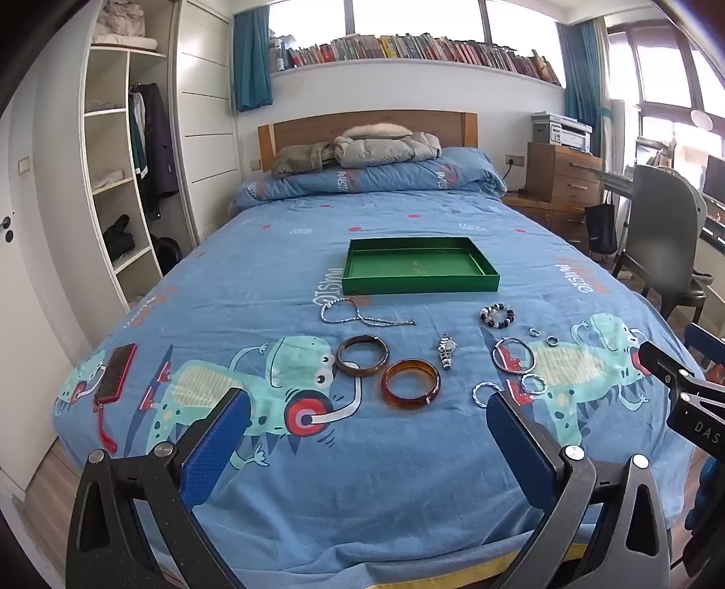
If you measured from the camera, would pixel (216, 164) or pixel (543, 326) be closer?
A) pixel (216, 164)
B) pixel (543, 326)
B
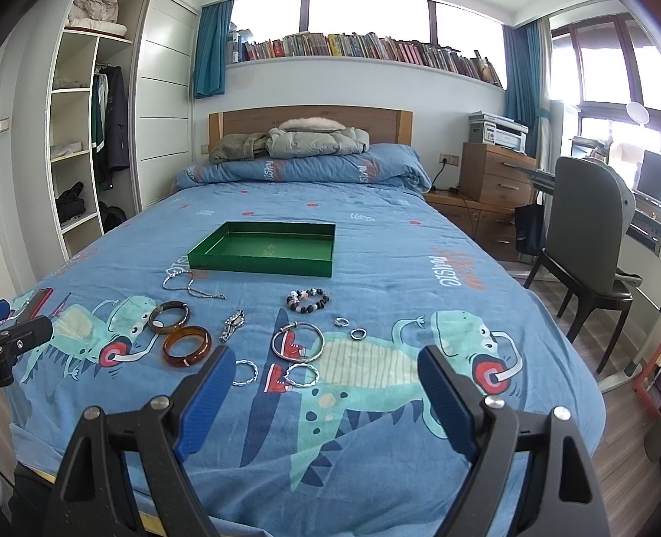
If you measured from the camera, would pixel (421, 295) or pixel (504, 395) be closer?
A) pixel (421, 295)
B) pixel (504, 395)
B
